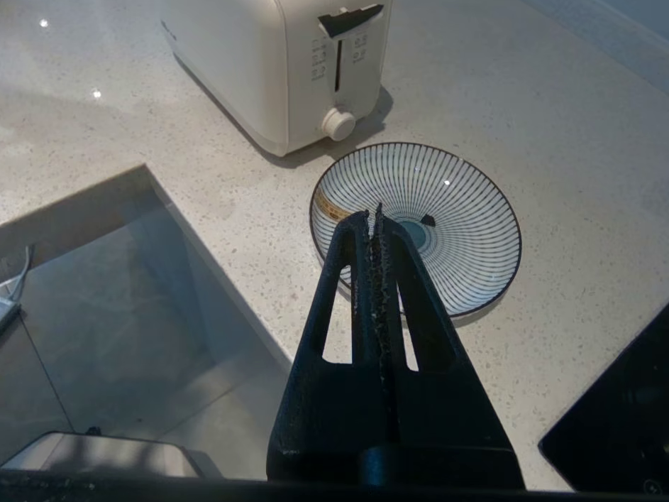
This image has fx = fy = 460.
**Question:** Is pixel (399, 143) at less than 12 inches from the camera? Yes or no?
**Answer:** no

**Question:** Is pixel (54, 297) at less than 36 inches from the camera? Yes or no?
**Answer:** no

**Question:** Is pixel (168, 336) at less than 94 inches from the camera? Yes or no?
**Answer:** yes

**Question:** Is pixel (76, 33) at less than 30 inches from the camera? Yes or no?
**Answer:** yes

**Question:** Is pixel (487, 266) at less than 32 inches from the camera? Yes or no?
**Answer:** yes

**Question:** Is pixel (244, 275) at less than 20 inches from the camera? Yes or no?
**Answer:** yes

